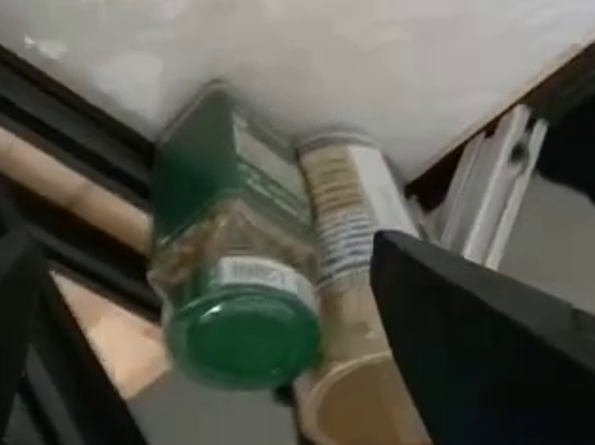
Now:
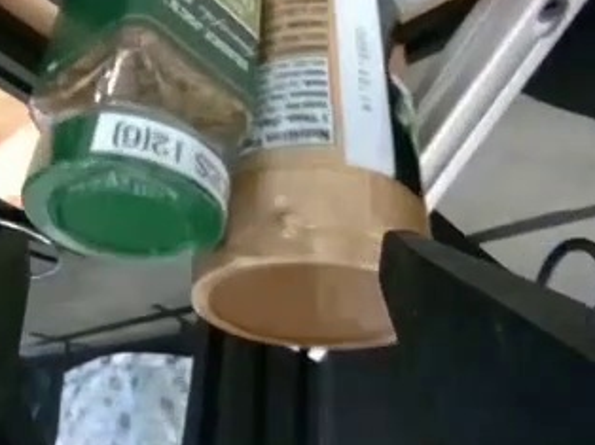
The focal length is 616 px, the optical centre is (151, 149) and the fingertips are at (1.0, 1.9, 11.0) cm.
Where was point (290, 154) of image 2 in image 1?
[357, 279]
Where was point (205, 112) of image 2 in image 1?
[287, 256]
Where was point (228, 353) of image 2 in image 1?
out of view
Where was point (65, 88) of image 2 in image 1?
[177, 254]
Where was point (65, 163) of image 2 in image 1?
[195, 301]
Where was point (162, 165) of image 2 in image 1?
[273, 287]
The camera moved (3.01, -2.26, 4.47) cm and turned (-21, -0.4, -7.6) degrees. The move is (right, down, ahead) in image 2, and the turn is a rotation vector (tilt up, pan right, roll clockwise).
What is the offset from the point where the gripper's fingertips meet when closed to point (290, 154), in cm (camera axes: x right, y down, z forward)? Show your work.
In image 1: (357, 279)
Lens distortion: small
With the camera's turn undone = (357, 279) rotated by (21, 0.4, 7.6) degrees = (355, 77)
Parallax in y = 77 − 154 = -77 px
Pixels from centre = 77 − 149 = -72 px
Depth = (focal length × move down − pixels from centre × move ahead) ÷ parallax = (616 × (-2.26) − (-72) × 4.47) ÷ (-77) = (-1392.16 − (-321.84)) ÷ (-77) = -1070.32 ÷ (-77) = 13.9 cm
Right of the camera = (x − centre x) × depth ÷ focal length = (290 − 151) × 13.9 ÷ 616 = 3.1 cm
Down from the camera = (y − centre y) × depth ÷ focal length = (154 − 149) × 13.9 ÷ 616 = 0.1 cm
From the fingertips = (right, down, depth) − fingertips = (3.1, 0.1, 13.9) − (1.0, 1.9, 11.0) = (2.1, -1.8, 2.9) cm
Between the fingers? no
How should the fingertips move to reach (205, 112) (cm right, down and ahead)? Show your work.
In image 1: (287, 256)
Lens distortion: small
With the camera's turn undone = (287, 256) rotated by (21, 0.4, 7.6) degrees = (291, 46)
Parallax in x = 291 − 205 = 86 px
Pixels from centre = 291 − 151 = 140 px
Depth = (focal length × move right − pixels from centre × move ahead) ÷ parallax = (616 × 3.01 − 140 × 4.47) ÷ 86 = (1854.16 − 625.8) ÷ 86 = 1228.36 ÷ 86 = 14.3 cm
Right of the camera = (x − centre x) × depth ÷ focal length = (205 − 151) × 14.3 ÷ 616 = 1.3 cm
Down from the camera = (y − centre y) × depth ÷ focal length = (112 − 149) × 14.3 ÷ 616 = -0.9 cm
From the fingertips = (right, down, depth) − fingertips = (1.3, -0.9, 14.3) − (1.0, 1.9, 11.0) = (0.3, -2.8, 3.3) cm
Between the fingers? no
